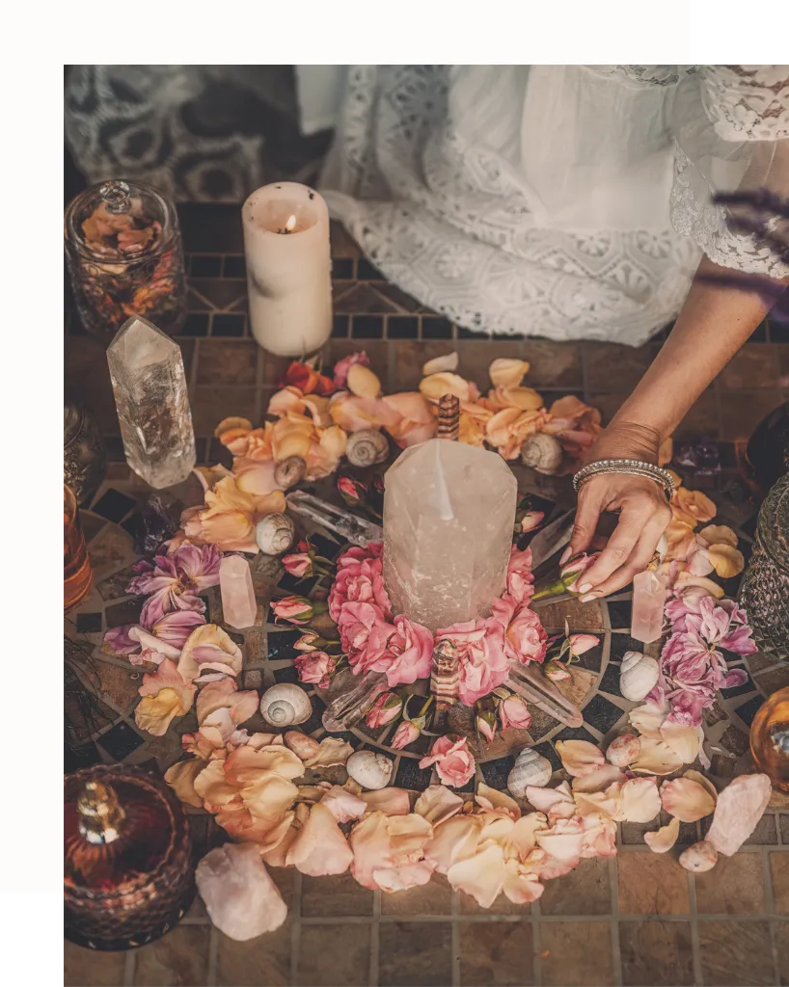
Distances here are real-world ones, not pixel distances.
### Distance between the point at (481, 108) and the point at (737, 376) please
Approx. 0.30 meters

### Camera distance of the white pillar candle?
Approx. 1.34 meters

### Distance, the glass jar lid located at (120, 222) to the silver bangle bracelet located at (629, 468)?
Approx. 0.43 meters

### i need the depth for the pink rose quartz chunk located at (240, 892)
Approx. 1.14 meters

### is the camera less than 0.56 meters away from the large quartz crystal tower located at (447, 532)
No

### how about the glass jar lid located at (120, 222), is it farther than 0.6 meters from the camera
Yes

